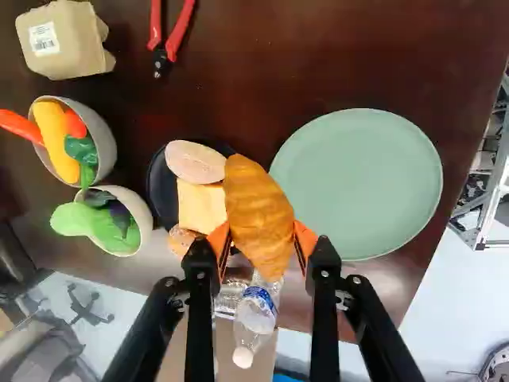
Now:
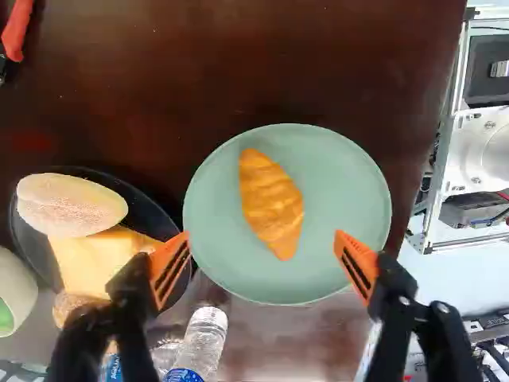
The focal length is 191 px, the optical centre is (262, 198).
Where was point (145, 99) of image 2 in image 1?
[255, 90]
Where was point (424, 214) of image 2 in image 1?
[480, 210]
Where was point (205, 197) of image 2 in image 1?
[286, 164]
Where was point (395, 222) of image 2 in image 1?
[444, 198]
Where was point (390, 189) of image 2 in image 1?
[442, 167]
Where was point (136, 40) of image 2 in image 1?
[256, 49]
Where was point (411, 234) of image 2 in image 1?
[464, 229]
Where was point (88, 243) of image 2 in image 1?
[202, 190]
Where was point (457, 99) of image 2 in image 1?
out of view
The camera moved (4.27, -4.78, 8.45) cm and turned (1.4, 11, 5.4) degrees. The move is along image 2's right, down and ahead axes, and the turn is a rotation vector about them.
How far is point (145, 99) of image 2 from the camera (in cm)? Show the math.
Same point in image 1: (255, 90)
Lens distortion: small
With the camera's turn undone = (255, 90) rotated by (-1.4, -11, -5.4) degrees = (208, 96)
Disparity in x = 208 - 145 = 63 px
Pixels from centre = 208 - 262 = -54 px
Depth = (focal length * move right - pixels from centre * move ahead) / disparity = (191 * 4.27 - (-54) * 8.45) / 63 = (815.57 - (-456.3)) / 63 = 1271.87 / 63 = 20.2 cm
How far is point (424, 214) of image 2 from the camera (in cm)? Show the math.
Same point in image 1: (480, 210)
Lens distortion: too large to triangulate
Estimated depth ≈ 49.7 cm
